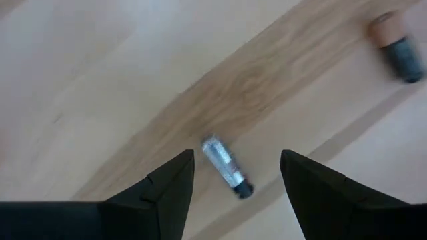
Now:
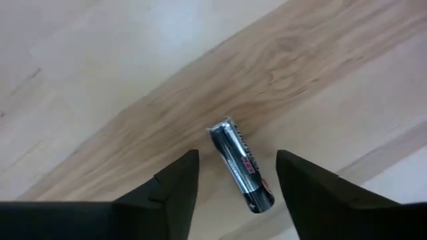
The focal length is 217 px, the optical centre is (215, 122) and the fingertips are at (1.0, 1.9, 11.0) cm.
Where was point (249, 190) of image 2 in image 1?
[235, 184]
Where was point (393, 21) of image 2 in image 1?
[331, 47]
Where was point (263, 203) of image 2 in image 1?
[246, 191]
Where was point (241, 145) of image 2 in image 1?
[226, 154]
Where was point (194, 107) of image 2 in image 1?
[186, 128]
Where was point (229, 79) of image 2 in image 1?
[211, 103]
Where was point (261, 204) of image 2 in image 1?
[244, 192]
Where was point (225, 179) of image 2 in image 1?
[216, 177]
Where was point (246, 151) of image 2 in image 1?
[230, 157]
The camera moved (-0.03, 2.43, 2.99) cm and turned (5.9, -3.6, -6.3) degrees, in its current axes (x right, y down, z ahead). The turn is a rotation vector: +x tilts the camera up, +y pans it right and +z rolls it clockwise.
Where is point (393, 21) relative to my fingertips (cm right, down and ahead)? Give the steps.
Match in image 1: (331, 47)
Lens distortion: small
Without the rotation = (331, 47) rotated by (-5.9, 3.6, 6.3) degrees = (352, 83)
Parallax in y = 83 - 21 = 62 px
Pixels from centre = 83 - 122 = -39 px
Depth = (focal length * move down - pixels from centre * move ahead) / parallax = (217 * 2.43 - (-39) * 2.99) / 62 = (527.31 - (-116.61)) / 62 = 643.92 / 62 = 10.4 cm
Right of the camera ~ 8.7 cm
Down from the camera ~ -4.9 cm
From the fingertips = (right, down, depth) - fingertips = (8.7, -4.9, 10.4) - (1.0, 1.9, 11.0) = (7.7, -6.8, -0.6) cm
Between the fingers? no
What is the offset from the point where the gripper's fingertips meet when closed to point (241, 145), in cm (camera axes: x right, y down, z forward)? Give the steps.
Match in image 1: (226, 154)
Lens distortion: small
Without the rotation = (226, 154) rotated by (-5.9, 3.6, 6.3) degrees = (235, 179)
Parallax in y = 179 - 145 = 34 px
Pixels from centre = 179 - 122 = 57 px
Depth = (focal length * move down - pixels from centre * move ahead) / parallax = (217 * 2.43 - 57 * 2.99) / 34 = (527.31 - 170.43) / 34 = 356.88 / 34 = 10.5 cm
Right of the camera = (x - centre x) * depth / focal length = (241 - 215) * 10.5 / 217 = 1.3 cm
Down from the camera = (y - centre y) * depth / focal length = (145 - 122) * 10.5 / 217 = 1.1 cm
From the fingertips = (right, down, depth) - fingertips = (1.3, 1.1, 10.5) - (1.0, 1.9, 11.0) = (0.3, -0.8, -0.5) cm
Between the fingers? yes
